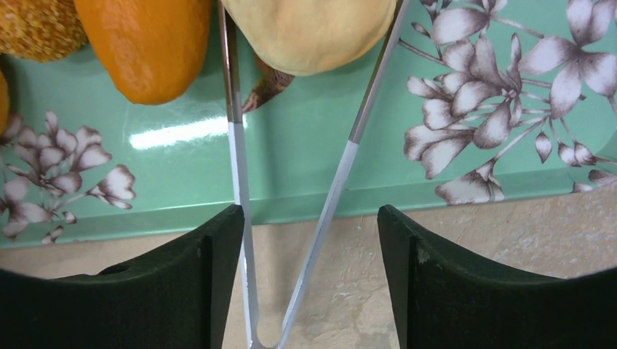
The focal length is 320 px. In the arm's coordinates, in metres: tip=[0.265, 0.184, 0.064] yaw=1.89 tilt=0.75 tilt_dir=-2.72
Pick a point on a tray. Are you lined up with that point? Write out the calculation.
Tray: at (470, 142)
Spot straight below the gripper: (319, 192)
Offset right in the image ≈ 0.090 m
Offset up in the image ≈ 0.031 m
Image right, in the arm's axes = (cos(yaw), sin(yaw)) = (cos(1.89), sin(1.89)) = (-0.314, 0.949)
Image up, in the arm's axes = (-sin(yaw), cos(yaw)) = (-0.949, -0.314)
Move = offset right * image right + offset up * image up = 0.090 * (-0.314, 0.949) + 0.031 * (-0.949, -0.314) = (-0.058, 0.076) m
Goal = tip + move = (0.265, 0.184) + (-0.058, 0.076) = (0.207, 0.260) m
Distance to move = sqrt((-0.058)^2 + 0.076^2) = 0.096 m
Lined up (within 0.02 m)? 0.096 >= 0.02, so no
